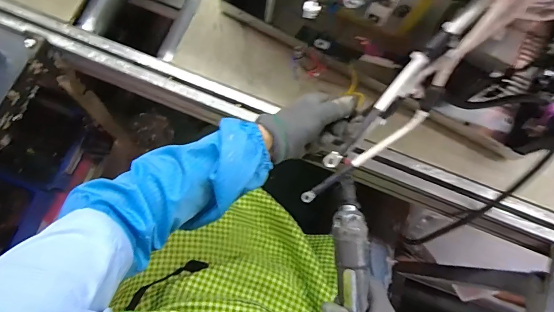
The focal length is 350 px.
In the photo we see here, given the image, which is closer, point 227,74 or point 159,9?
point 227,74

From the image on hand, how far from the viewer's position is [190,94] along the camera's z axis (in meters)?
0.526

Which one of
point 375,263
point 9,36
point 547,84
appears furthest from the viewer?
point 375,263

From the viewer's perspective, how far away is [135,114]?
47.77 inches

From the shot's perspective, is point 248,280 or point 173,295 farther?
point 248,280

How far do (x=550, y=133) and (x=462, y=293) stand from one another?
0.521 m

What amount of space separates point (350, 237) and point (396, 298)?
55.9 cm

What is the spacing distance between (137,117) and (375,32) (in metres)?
0.906

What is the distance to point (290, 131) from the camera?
1.374ft

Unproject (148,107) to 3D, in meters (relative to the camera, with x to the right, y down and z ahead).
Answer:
(-0.472, -0.175, 1.230)

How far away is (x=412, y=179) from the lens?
552mm

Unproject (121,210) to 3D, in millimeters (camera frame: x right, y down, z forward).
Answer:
(-165, 58, 355)

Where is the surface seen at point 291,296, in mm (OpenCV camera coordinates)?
(20, 228, 572)

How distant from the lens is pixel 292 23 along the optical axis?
542mm

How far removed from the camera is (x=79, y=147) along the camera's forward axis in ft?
2.642

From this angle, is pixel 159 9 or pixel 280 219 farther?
pixel 159 9

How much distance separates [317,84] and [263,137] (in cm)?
17.6

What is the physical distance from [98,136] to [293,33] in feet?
2.030

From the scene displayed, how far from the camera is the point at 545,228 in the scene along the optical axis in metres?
0.533

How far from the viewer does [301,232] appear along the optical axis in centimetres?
63.5

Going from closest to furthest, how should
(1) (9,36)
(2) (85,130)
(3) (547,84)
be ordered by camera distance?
1. (1) (9,36)
2. (3) (547,84)
3. (2) (85,130)

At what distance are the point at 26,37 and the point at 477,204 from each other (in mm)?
713

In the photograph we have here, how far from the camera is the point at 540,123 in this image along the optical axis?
1.692 ft
